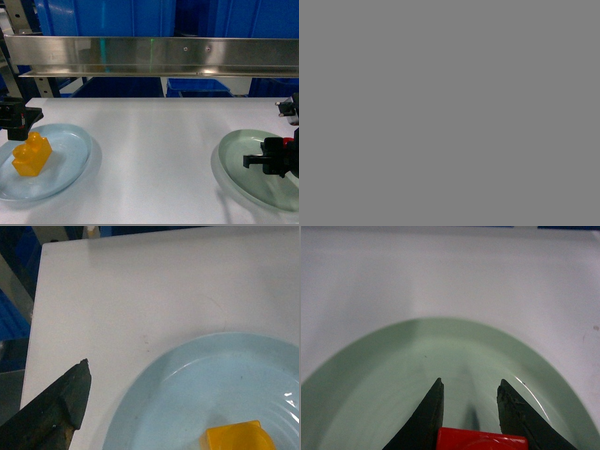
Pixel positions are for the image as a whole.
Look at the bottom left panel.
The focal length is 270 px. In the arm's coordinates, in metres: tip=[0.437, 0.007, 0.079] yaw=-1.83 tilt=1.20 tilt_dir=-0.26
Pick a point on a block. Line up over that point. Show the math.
Block: pixel (240, 446)
Spot straight below the gripper: (188, 437)
Offset right in the picture ≈ 0.022 m
Offset up in the picture ≈ -0.017 m
Picture right, in the arm's axes = (cos(yaw), sin(yaw)) = (cos(-1.83), sin(-1.83)) = (-0.256, -0.967)
Picture up, in the arm's axes = (-sin(yaw), cos(yaw)) = (0.967, -0.256)
Move = offset right * picture right + offset up * picture up = 0.022 * (-0.256, -0.967) + (-0.017) * (0.967, -0.256) = (-0.022, -0.017) m
New position = tip + move = (0.437, 0.007) + (-0.022, -0.017) = (0.415, -0.010) m
Distance to move = sqrt((-0.022)^2 + (-0.017)^2) = 0.028 m
Lined up to begin with (within 0.02 m)? 0.028 >= 0.02, so no
